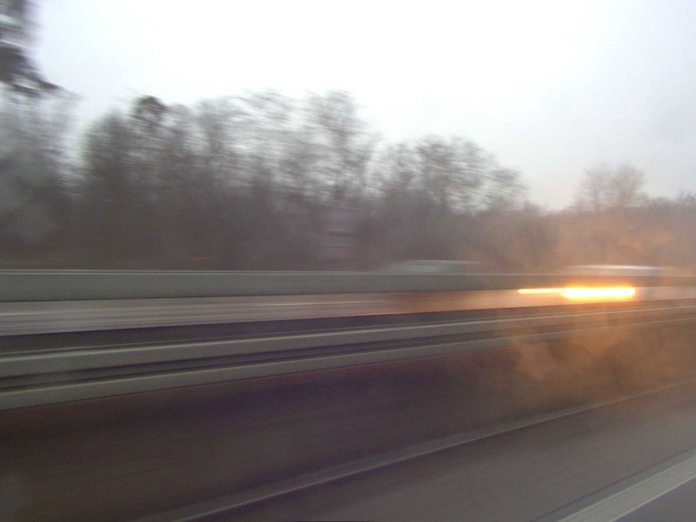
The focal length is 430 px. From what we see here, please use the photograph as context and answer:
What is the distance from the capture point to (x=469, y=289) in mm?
5159

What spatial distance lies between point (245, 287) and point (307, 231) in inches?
1168

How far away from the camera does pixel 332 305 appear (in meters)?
4.09

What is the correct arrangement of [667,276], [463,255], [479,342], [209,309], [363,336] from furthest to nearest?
[463,255] → [667,276] → [479,342] → [363,336] → [209,309]

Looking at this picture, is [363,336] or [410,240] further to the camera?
[410,240]

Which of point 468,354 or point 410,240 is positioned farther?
point 410,240

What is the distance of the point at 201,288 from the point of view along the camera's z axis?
11.1 feet

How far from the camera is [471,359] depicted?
5.49 m

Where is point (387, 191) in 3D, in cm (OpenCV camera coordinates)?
(489, -826, 5341)

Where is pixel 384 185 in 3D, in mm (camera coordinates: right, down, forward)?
(4494, -8829, 52809)

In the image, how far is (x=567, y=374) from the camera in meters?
5.10

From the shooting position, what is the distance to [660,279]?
25.4 ft

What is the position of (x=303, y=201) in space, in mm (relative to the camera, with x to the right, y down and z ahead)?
(-3506, -4462, 33403)

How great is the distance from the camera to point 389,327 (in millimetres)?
4219

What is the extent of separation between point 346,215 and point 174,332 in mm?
17469

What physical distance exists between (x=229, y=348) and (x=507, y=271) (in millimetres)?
3668

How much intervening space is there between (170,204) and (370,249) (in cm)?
3443

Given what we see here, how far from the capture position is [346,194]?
32295 mm

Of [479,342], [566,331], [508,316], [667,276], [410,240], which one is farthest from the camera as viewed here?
[410,240]

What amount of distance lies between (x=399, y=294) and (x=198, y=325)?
2.16 meters

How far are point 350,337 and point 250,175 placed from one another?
26.6 metres

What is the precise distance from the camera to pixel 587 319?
6135mm
